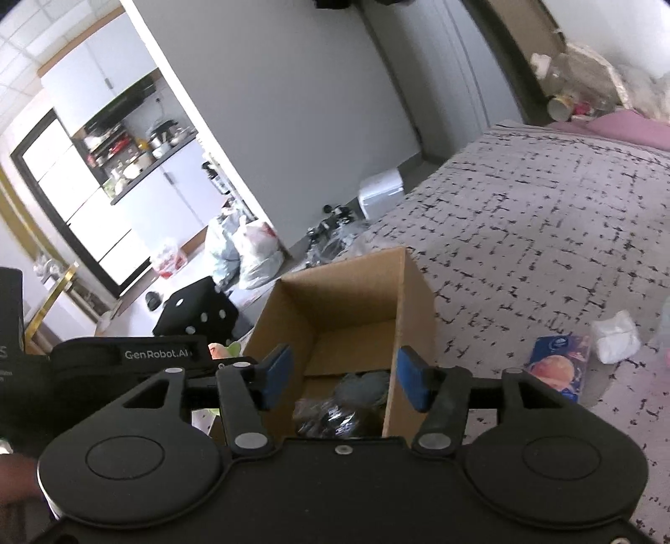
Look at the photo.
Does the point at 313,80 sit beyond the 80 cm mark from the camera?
Yes

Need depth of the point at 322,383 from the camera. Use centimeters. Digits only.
32.1

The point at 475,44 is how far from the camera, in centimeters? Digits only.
84.9

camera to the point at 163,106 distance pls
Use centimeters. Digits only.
207.9

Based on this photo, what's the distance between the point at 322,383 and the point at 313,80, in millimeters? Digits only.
1290

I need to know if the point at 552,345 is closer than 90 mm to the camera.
No

